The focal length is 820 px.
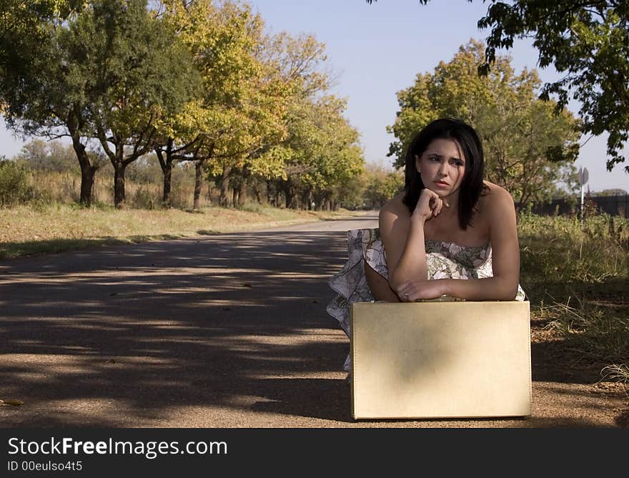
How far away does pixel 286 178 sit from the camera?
5028 cm

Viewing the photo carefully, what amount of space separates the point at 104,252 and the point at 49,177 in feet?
63.0

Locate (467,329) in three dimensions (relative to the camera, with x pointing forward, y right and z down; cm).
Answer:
(421, 78, 46)

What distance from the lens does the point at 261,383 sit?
5367 mm

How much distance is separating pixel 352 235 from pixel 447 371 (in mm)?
1092

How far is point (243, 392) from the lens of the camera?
16.8ft

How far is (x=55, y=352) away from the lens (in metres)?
6.37

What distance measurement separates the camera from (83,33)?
28922 millimetres

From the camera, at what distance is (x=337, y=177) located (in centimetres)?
7725

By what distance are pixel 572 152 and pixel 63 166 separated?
7078 centimetres

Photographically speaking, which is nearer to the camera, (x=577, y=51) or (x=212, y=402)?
(x=212, y=402)

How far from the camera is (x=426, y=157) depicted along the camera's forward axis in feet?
14.6

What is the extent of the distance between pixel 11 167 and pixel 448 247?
2654 cm

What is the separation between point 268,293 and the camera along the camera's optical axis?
10617 mm

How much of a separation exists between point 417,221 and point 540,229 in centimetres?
1652

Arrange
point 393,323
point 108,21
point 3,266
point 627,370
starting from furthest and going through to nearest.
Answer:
1. point 108,21
2. point 3,266
3. point 627,370
4. point 393,323

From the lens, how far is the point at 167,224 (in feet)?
104

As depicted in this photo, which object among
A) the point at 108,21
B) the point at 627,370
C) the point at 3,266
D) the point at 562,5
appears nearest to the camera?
the point at 627,370

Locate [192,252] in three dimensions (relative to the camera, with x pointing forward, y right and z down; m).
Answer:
(17.81, -2.64, 0.30)

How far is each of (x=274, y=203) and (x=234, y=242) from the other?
57242mm

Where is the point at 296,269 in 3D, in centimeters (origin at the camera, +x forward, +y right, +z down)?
(1439, -32, 53)

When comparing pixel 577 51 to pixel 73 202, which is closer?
pixel 577 51

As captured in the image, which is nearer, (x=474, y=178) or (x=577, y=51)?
(x=474, y=178)
